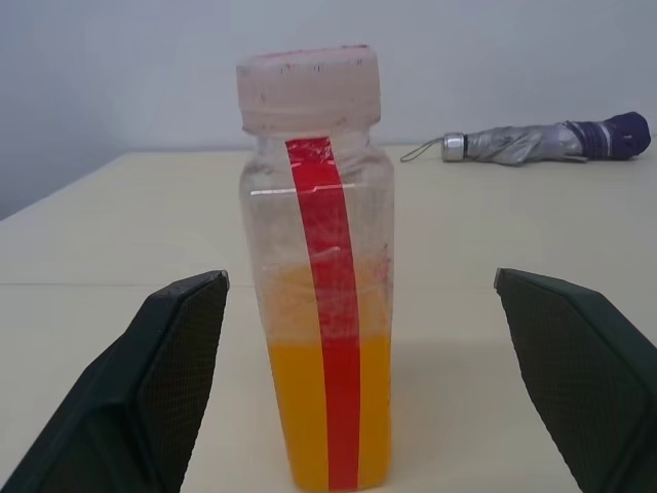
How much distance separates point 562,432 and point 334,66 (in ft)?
0.309

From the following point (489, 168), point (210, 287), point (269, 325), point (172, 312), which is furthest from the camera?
point (489, 168)

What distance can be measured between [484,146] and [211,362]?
0.455 metres

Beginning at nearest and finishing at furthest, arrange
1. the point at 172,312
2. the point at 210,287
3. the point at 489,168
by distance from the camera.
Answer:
the point at 172,312
the point at 210,287
the point at 489,168

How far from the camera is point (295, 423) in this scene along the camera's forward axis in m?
0.140

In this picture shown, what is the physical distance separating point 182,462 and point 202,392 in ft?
0.046

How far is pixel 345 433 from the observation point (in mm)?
140

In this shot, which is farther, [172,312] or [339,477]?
[339,477]

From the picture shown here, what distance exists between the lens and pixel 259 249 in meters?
0.115

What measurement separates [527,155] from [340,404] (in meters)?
0.421

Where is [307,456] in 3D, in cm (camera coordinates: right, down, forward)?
(-0.8, 7.6, 14.7)

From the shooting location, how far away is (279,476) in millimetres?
166

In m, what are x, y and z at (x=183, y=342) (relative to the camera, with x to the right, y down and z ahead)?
(-0.026, 0.017, 0.072)

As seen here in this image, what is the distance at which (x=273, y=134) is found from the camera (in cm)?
10.7

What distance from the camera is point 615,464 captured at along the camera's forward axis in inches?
2.48

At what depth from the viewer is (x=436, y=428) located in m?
0.180

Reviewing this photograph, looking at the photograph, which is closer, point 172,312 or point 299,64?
point 172,312

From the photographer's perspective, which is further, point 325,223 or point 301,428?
point 301,428

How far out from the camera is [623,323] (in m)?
0.068

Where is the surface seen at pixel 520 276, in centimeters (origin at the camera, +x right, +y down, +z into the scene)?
(4.4, 0.6, 9.2)

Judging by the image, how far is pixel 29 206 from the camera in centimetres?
44.8

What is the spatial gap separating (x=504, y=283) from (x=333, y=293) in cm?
4.5

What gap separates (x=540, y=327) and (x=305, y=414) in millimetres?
84
